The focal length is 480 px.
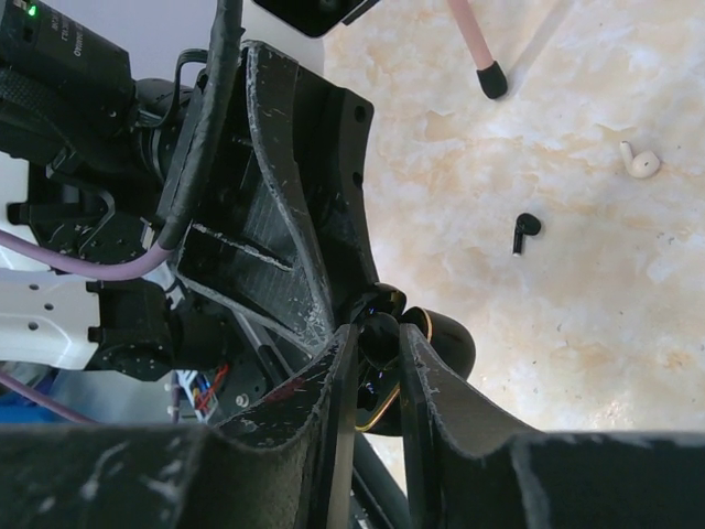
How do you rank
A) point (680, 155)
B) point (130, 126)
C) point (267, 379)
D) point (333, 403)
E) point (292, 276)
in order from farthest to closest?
1. point (267, 379)
2. point (680, 155)
3. point (130, 126)
4. point (292, 276)
5. point (333, 403)

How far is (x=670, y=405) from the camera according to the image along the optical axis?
0.26 m

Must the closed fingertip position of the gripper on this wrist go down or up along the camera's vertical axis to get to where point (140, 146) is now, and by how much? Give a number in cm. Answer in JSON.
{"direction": "up", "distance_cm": 8.3}

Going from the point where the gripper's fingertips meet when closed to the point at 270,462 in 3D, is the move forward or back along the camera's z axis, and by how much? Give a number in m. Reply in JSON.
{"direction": "back", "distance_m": 0.105}

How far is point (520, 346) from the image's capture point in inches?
13.02

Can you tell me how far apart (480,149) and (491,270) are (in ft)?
0.34

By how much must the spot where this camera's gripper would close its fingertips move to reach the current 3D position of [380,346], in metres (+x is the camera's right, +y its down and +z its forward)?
(0.001, 0.004, 0.001)

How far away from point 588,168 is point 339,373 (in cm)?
29.3

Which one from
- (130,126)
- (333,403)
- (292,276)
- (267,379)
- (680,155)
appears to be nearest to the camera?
(333,403)

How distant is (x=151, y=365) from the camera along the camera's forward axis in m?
0.46

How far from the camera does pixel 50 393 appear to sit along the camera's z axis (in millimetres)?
830

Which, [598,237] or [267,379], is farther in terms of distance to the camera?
[267,379]

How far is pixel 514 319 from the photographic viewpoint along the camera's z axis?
33.7cm

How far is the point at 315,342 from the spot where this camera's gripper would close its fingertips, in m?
0.03

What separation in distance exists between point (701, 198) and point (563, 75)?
13.9cm

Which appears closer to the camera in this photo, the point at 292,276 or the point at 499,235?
the point at 292,276

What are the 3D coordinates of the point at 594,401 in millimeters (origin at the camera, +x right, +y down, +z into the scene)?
(155, 88, 292)

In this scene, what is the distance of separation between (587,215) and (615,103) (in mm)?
83

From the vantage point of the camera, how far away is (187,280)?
199 mm

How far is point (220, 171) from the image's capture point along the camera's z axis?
0.20m

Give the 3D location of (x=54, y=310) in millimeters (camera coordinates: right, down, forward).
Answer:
(-240, 37, 402)

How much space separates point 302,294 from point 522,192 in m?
0.24

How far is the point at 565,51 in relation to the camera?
35.1cm

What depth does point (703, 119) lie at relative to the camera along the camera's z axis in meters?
0.28

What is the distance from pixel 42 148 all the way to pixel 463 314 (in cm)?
28.4

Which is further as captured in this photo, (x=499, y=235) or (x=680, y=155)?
(x=499, y=235)

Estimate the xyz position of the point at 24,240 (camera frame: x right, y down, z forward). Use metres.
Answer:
(-0.172, -0.012, 0.263)
